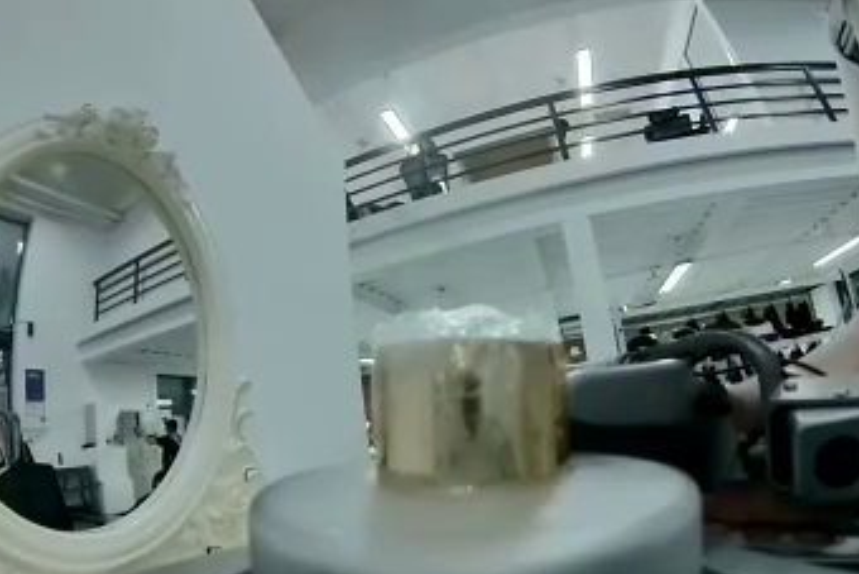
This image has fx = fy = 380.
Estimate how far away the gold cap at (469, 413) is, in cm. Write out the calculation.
Physical span ≈ 3.1 cm
Edges: (469, 340), (469, 484)
Span in the image = 484 - 340 = 144 px
Depth = focal length × physical span / span in the image = 380 × 3.1 / 144 = 8.2 cm
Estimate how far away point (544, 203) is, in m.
3.060
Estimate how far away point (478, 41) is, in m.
3.414
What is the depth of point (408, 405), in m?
0.080
